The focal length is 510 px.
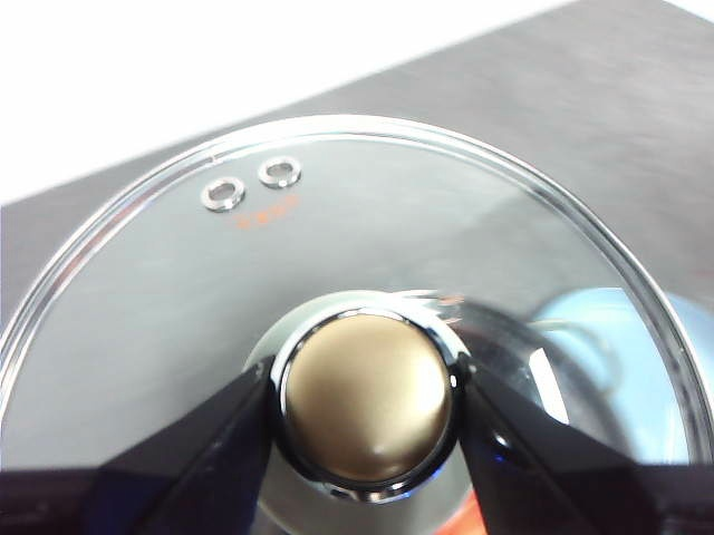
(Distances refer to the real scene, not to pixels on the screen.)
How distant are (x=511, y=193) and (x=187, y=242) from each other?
401 mm

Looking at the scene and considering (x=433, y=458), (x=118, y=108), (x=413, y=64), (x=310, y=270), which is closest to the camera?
(x=433, y=458)

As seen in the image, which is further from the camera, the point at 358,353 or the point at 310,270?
the point at 310,270

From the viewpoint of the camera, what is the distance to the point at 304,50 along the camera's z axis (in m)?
0.74

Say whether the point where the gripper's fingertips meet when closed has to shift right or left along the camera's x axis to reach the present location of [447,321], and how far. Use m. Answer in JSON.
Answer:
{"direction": "right", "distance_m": 0.038}

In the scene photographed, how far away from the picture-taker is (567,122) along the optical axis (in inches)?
28.74

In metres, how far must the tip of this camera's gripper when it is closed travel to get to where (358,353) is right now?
0.02

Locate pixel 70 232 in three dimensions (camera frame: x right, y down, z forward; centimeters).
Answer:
(-36.2, -4.4, 62.6)

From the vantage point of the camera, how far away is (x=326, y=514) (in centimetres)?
11.5

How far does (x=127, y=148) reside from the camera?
696 millimetres

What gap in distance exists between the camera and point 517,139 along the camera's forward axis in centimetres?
71.0

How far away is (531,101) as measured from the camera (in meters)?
0.77

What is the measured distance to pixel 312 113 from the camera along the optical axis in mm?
779

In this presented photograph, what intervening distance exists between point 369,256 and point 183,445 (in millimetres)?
497

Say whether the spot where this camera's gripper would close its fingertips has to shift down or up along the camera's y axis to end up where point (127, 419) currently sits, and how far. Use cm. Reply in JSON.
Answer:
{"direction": "down", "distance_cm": 11.3}

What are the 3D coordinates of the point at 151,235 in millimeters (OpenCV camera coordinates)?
(-259, -39, 615)

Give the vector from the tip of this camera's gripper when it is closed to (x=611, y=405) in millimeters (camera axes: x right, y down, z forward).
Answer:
(142, 52, 160)

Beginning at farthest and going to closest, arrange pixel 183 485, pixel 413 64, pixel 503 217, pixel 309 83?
pixel 413 64, pixel 309 83, pixel 503 217, pixel 183 485

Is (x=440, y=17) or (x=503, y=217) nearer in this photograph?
(x=503, y=217)

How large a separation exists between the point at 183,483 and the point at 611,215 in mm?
629

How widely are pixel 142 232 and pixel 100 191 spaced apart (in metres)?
0.11

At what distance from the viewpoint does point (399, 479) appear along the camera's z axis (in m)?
0.10

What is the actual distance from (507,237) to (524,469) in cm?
53.1

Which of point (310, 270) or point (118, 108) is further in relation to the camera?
point (118, 108)

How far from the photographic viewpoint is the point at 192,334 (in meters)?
0.52

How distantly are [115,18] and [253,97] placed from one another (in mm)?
211

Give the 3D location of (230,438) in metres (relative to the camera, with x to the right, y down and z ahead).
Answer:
(-0.024, 0.031, 0.092)
